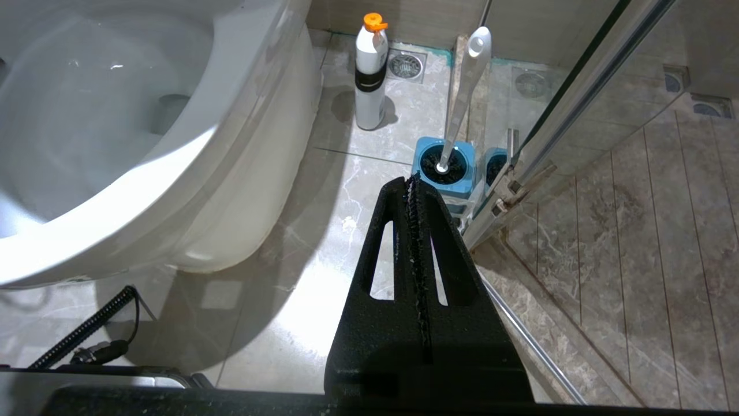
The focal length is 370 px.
The actual distance between the orange cap @ [373, 22] and point [232, 135] is close to 340 mm.
Measured from the camera, the orange cap @ [373, 22] is 608 mm away.
In terms of distance to the camera, between point [141, 136] and point [260, 71] the larger belongs to point [141, 136].
The straight-line distance between point [141, 136] and point [260, 71] is 277 mm.
In this photo, of point [67, 305] and point [504, 179], the more distant one is point [67, 305].
The camera sees point [232, 135] at a depth of 411 mm.
The Euclidean distance from point [138, 71] to point [611, 365] measures 932 mm.
Relative to the camera, point [611, 365] sits at a depth of 641 mm.
